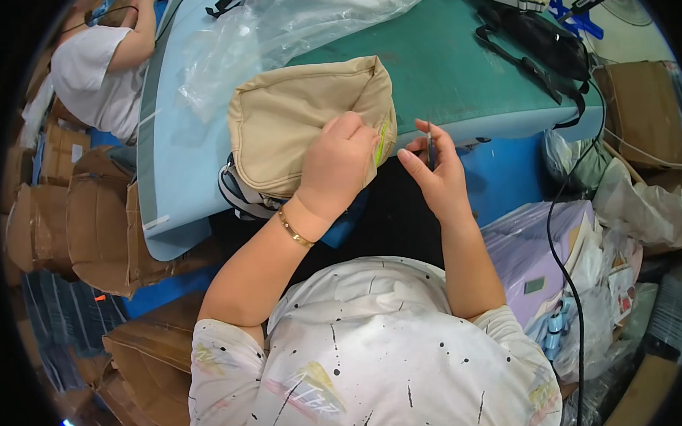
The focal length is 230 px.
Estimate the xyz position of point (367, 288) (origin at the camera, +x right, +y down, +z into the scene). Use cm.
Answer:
(4.1, 11.8, 35.4)

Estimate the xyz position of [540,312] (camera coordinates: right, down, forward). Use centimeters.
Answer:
(66.5, 33.6, 51.2)

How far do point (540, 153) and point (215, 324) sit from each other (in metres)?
1.595

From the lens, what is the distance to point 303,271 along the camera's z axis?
56.3 centimetres

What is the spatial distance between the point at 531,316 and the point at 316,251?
2.395 feet

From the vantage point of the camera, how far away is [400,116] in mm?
308

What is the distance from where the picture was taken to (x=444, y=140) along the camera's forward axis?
10.30 inches

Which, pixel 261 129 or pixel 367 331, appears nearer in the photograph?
pixel 367 331

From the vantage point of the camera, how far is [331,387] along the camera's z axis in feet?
0.579

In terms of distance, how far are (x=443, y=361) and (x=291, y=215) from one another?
227 millimetres

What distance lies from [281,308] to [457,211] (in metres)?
0.354

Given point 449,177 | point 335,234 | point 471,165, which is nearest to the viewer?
point 449,177

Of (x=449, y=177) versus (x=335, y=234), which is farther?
(x=335, y=234)

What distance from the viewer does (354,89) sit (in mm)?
263

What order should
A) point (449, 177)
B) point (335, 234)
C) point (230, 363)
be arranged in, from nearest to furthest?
point (230, 363)
point (449, 177)
point (335, 234)

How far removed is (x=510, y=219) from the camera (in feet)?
2.906

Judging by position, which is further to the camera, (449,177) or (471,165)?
(471,165)

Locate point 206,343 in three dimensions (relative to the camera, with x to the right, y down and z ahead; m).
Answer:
(-0.155, 0.144, 0.200)

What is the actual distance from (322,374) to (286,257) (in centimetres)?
13.1

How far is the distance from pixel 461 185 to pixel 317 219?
0.588 ft

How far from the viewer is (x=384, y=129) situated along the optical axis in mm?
287

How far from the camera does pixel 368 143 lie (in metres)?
0.235

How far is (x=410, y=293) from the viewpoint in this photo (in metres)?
0.348
